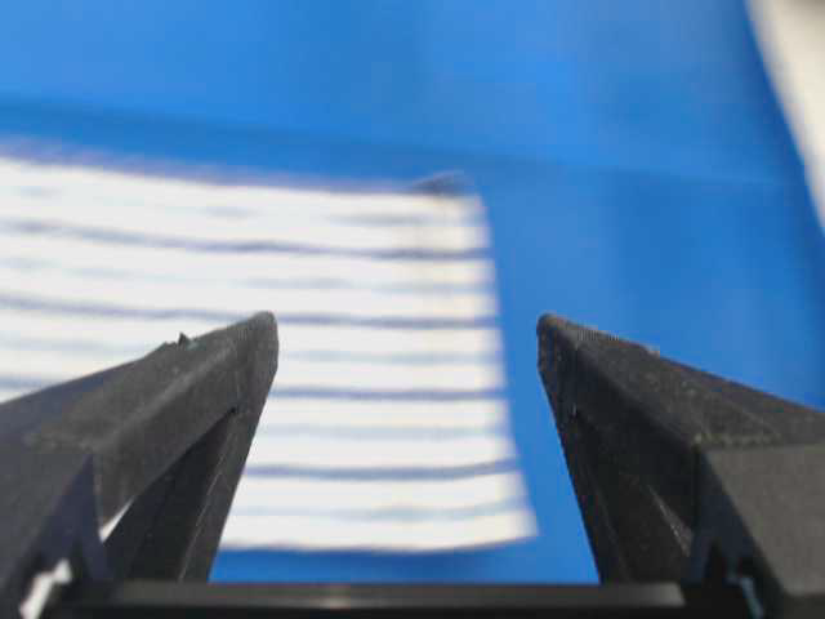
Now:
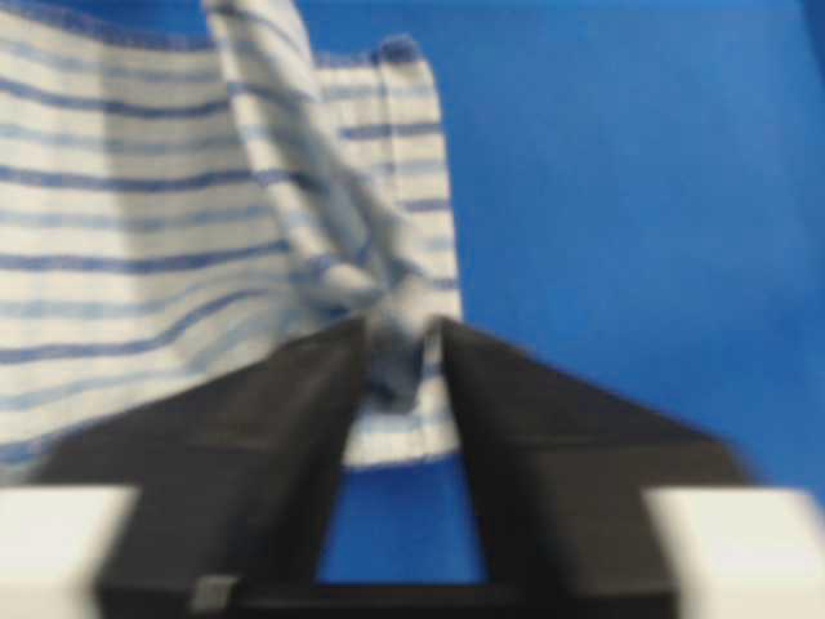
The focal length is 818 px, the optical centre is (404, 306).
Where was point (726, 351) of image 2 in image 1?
hidden
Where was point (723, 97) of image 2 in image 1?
[721, 263]
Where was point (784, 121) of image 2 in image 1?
[770, 291]
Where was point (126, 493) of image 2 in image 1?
moved
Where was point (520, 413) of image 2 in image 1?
on the gripper
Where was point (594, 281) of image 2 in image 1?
hidden
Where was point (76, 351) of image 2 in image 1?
hidden
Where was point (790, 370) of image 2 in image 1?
hidden
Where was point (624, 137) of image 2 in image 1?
[632, 291]
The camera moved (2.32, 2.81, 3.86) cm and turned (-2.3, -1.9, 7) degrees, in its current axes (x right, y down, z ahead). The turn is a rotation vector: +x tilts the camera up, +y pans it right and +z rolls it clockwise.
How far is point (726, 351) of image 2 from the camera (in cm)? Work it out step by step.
Match in image 1: hidden, so can't triangulate
Estimated depth ≈ 25.9 cm
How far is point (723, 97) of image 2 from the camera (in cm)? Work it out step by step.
Match in image 1: (721, 263)
Lens distortion: small
Without the rotation = (721, 263) rotated by (2.3, 1.9, -7) degrees = (744, 189)
Parallax in y = 189 − 97 = 92 px
Pixels from centre = 189 − 306 = -117 px
Depth = (focal length × move down − pixels from centre × move ahead) ÷ parallax = (818 × 2.81 − (-117) × 3.86) ÷ 92 = (2298.58 − (-451.62)) ÷ 92 = 2750.2 ÷ 92 = 29.9 cm
